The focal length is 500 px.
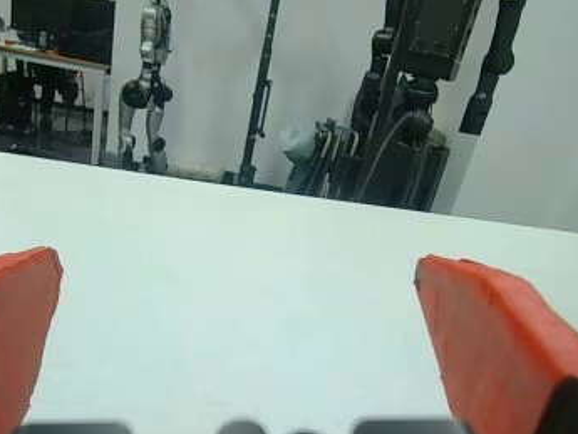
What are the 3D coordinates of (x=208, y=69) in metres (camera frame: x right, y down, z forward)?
(-0.469, -0.833, 3.071)

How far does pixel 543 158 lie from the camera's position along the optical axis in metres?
2.881

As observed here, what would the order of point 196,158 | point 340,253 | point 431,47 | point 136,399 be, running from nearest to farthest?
point 136,399, point 340,253, point 431,47, point 196,158

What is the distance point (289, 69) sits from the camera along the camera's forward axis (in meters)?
3.184

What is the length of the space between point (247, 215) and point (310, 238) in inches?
3.79

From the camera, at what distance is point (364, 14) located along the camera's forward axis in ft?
10.344

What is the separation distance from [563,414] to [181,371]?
0.220 m

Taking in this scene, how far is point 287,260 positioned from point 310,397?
22.6cm

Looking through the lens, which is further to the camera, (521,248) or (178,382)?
(521,248)

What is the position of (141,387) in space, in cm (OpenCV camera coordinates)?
(-7.5, 8.6, 24.1)

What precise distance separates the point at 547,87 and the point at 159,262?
111.85 inches

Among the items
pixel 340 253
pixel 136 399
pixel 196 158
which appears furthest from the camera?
pixel 196 158

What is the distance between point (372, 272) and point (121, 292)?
0.250 m

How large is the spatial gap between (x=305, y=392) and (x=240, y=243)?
0.841ft

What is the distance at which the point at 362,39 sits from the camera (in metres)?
3.179

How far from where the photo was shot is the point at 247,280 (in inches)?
16.29

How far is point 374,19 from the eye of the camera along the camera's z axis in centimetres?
315.9

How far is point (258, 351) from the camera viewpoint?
30.1 cm

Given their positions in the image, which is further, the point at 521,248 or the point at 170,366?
the point at 521,248

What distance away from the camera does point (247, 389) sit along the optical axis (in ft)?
0.845

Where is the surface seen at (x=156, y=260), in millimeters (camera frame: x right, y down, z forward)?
(-112, 36, 419)

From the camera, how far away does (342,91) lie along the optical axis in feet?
10.614

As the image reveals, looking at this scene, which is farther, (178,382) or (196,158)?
(196,158)
